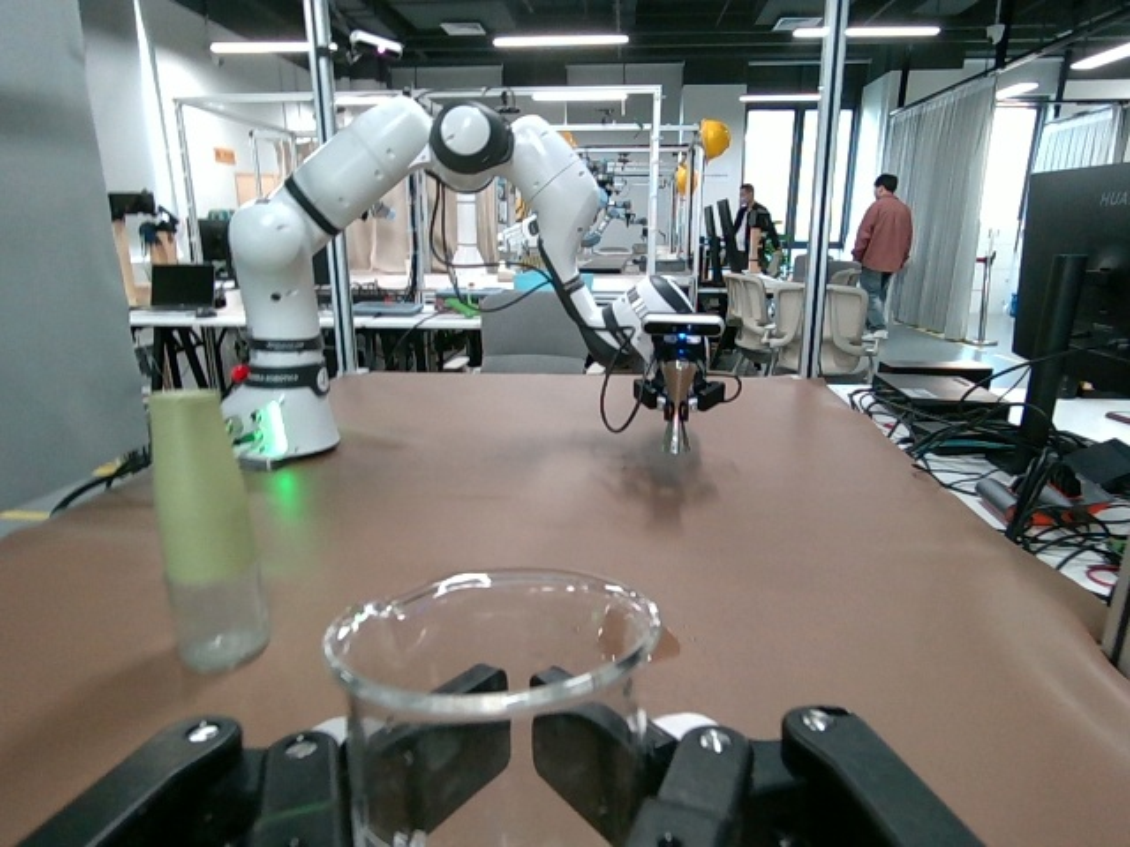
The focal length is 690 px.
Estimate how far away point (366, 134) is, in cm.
101.3
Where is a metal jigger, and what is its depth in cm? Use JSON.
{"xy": [677, 371], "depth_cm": 97.6}
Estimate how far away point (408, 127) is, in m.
1.03
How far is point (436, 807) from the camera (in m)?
0.10
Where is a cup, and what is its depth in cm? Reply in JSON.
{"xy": [500, 722], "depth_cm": 10.2}
